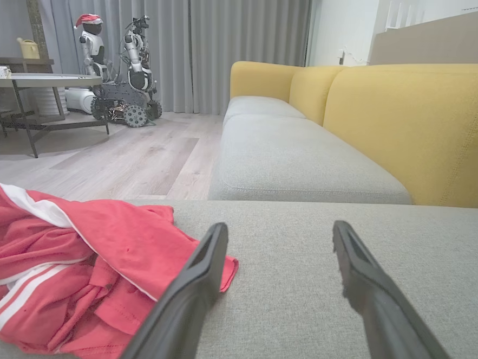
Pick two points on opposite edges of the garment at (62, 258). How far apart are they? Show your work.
Actual size ≈ 13.9 cm
Endpoints: (40, 353), (76, 201)
Size in the image = √((76 − 40)² + (353 − 201)²) = 156 px
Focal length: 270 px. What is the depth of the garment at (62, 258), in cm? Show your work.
Depth = focal length × actual size / size in the image = 270 × 13.9 / 156 = 24.1 cm
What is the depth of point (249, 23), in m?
3.177
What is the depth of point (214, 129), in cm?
271.7
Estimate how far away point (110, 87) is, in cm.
250.8
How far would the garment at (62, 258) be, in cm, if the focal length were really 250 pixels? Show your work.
Depth = focal length × actual size / size in the image = 250 × 13.9 / 156 = 22.3 cm
